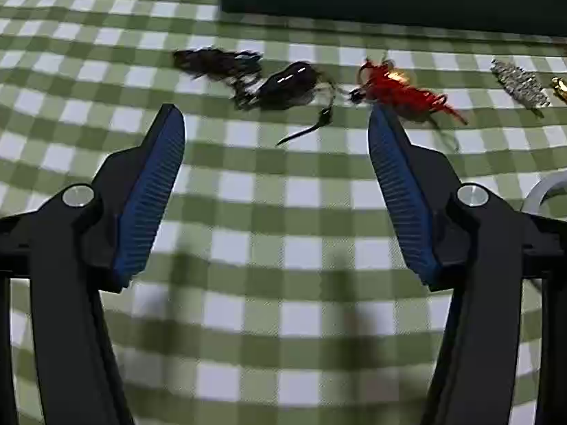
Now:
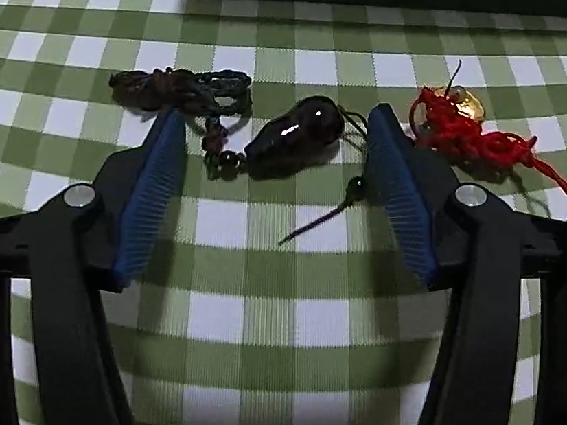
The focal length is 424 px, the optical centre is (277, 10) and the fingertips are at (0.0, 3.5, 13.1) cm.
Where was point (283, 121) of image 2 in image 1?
[280, 75]
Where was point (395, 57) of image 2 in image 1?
[354, 49]
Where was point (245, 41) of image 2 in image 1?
[258, 37]
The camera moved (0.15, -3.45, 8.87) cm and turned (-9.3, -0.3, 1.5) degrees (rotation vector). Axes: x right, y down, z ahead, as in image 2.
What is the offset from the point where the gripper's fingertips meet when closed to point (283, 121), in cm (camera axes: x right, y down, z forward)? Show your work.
In image 1: (280, 75)
Lens distortion: small
With the camera's turn undone = (280, 75) rotated by (9.3, 0.3, -1.5) degrees = (283, 6)
Disparity in y = 6 - 121 = -115 px
Pixels from centre = 6 - 10 = -4 px
Depth = (focal length * move down - pixels from centre * move ahead) / disparity = (424 * (-3.45) - (-4) * 8.87) / (-115) = (-1462.8 - (-35.48)) / (-115) = -1427.32 / (-115) = 12.4 cm
Right of the camera = (x - centre x) * depth / focal length = (283 - 277) * 12.4 / 424 = 0.2 cm
Down from the camera = (y - centre y) * depth / focal length = (121 - 10) * 12.4 / 424 = 3.2 cm
Offset = (right, down, depth) - fingertips = (0.2, 3.2, 12.4) - (0.0, 3.5, 13.1) = (0.2, -0.3, -0.7) cm
Between the fingers? yes
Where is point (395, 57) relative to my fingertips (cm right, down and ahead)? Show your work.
In image 1: (354, 49)
Lens distortion: small
With the camera's turn undone = (354, 49) rotated by (9.3, 0.3, -1.5) degrees = (356, -22)
Disparity in y = -22 - 57 = -79 px
Pixels from centre = -22 - 10 = -32 px
Depth = (focal length * move down - pixels from centre * move ahead) / disparity = (424 * (-3.45) - (-32) * 8.87) / (-79) = (-1462.8 - (-283.84)) / (-79) = -1178.96 / (-79) = 14.9 cm
Right of the camera ≈ 4.3 cm
Down from the camera ≈ 1.7 cm
Offset = (right, down, depth) - fingertips = (4.3, 1.7, 14.9) - (0.0, 3.5, 13.1) = (4.3, -1.8, 1.8) cm
Between the fingers? no
